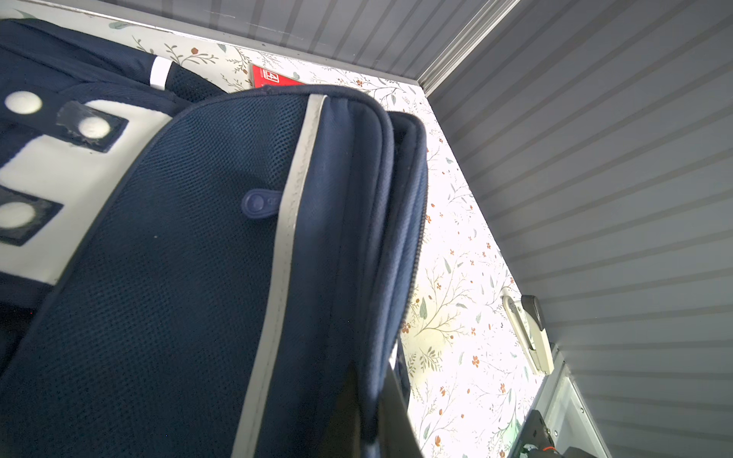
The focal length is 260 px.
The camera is 30.1 cm above the table.
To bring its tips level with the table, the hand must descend 21.2 cm.
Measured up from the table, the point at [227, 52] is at 0.0 cm.
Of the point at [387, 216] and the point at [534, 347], the point at [387, 216] is higher.
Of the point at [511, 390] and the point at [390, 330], the point at [511, 390] is lower.
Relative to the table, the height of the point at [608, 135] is 25.6 cm.
